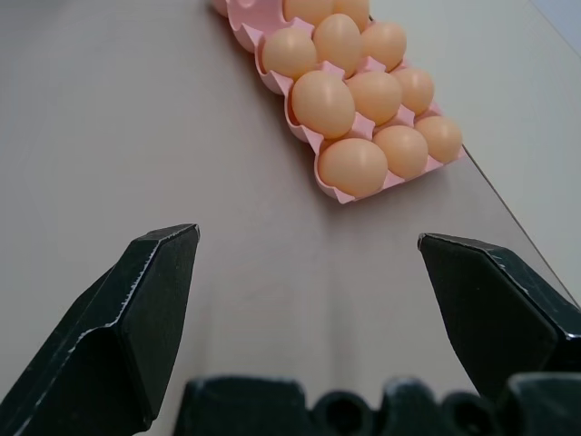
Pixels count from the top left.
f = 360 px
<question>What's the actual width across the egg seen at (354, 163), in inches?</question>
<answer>1.7 in.</answer>
